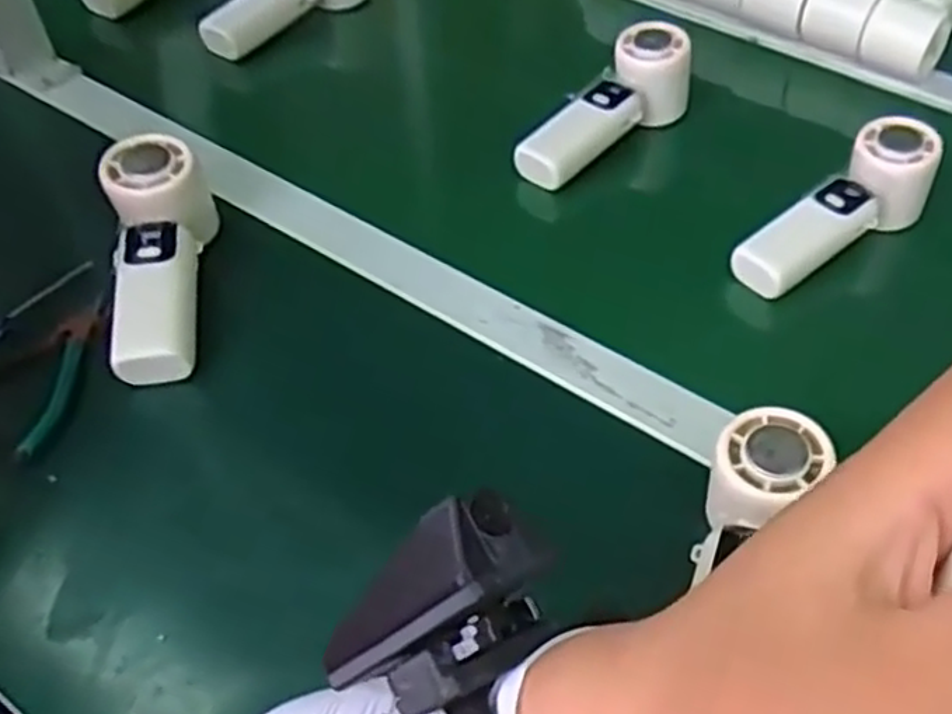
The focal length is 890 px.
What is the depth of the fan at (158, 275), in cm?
53.5
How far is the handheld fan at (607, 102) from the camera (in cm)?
65.3
